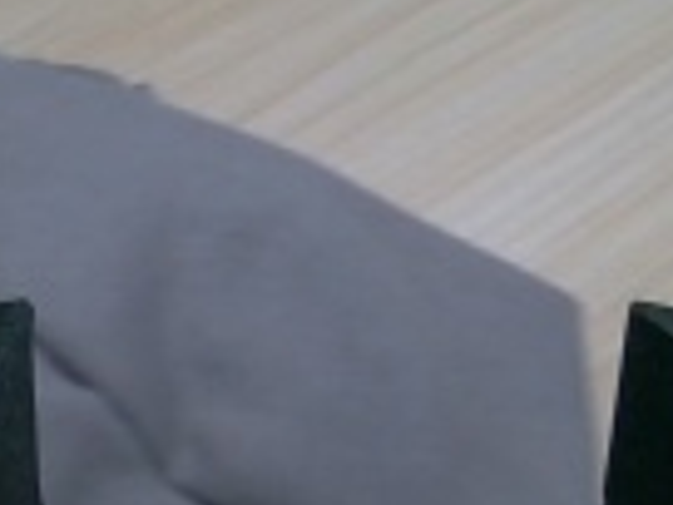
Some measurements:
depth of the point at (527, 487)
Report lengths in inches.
7.4 in
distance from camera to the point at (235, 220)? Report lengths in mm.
179 mm
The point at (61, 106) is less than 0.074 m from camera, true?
No
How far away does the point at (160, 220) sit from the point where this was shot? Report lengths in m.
0.176 m
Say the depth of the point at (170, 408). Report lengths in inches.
6.7 in
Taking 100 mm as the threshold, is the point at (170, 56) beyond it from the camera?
Yes
